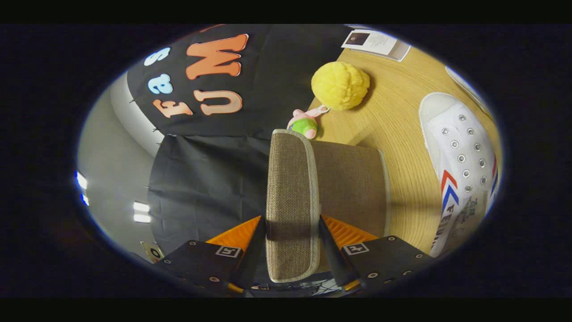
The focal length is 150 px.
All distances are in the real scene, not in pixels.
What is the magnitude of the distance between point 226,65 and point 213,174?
0.642 metres

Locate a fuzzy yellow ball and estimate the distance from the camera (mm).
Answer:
[340,85], 220 mm

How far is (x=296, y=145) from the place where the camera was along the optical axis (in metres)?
0.152

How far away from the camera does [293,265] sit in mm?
104

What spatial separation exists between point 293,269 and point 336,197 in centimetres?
9.1

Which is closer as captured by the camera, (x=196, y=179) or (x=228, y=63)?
(x=228, y=63)

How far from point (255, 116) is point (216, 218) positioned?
0.644 m

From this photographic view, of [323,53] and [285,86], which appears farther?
[285,86]

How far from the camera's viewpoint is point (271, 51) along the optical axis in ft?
1.300

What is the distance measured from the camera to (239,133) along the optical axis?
88.1 cm

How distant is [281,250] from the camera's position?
0.356 ft

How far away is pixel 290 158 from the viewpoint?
14.5 centimetres

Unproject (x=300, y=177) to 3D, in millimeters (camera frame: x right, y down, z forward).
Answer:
(12, 20, 136)

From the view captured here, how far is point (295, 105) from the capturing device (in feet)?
2.143

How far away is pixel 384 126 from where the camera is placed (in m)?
0.187

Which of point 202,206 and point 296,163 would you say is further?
point 202,206

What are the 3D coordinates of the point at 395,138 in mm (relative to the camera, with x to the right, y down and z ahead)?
(160, -26, 164)

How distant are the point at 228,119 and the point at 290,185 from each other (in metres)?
0.748
